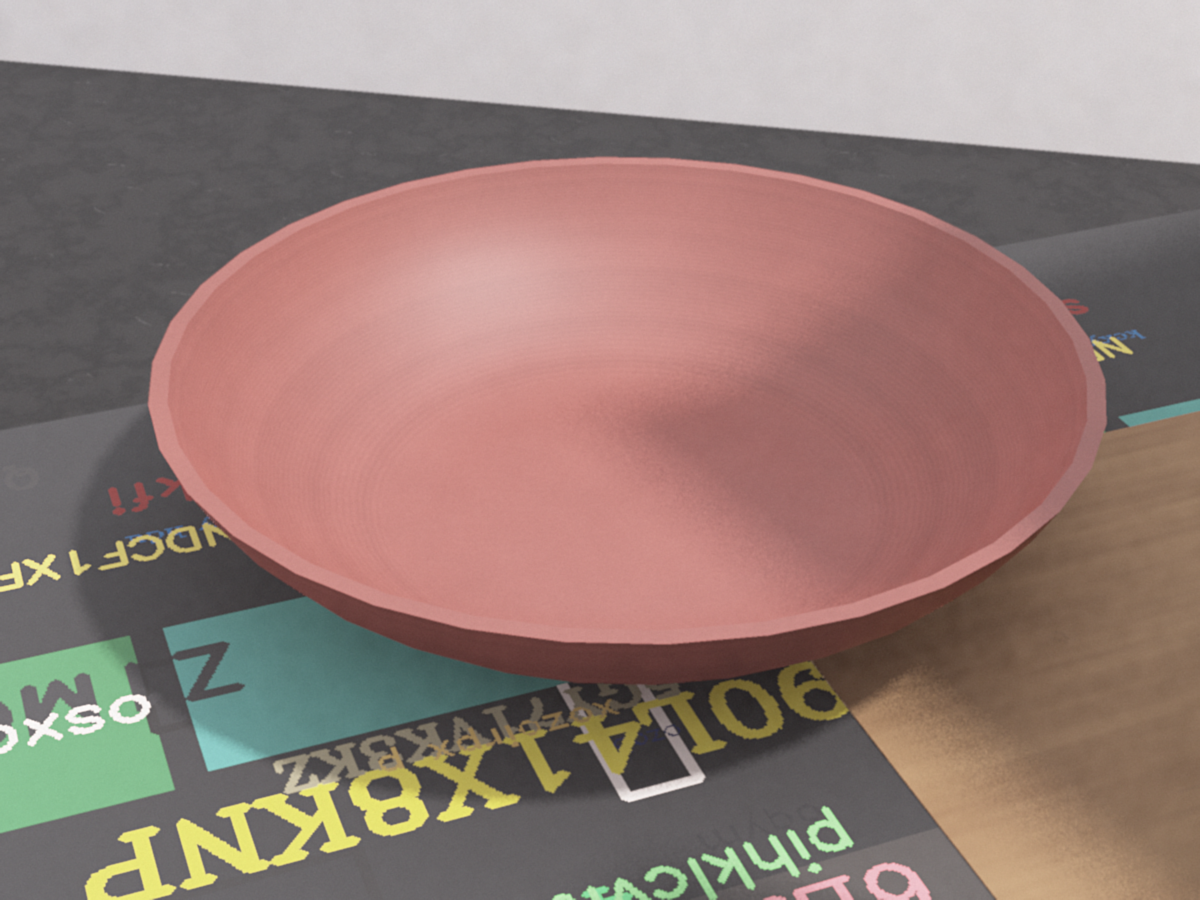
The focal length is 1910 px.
**dist the spot at x=522, y=639 to the bowl at x=627, y=415 (inches)? Just the number.**
4.3

**What depth would a depth sensor at the camera report for the bowl at x=627, y=415 (inches)? Just the number.**
14.3

**how far away is the spot at x=568, y=152 from the camera in this shot
Use inches. Just the number.**
101.3

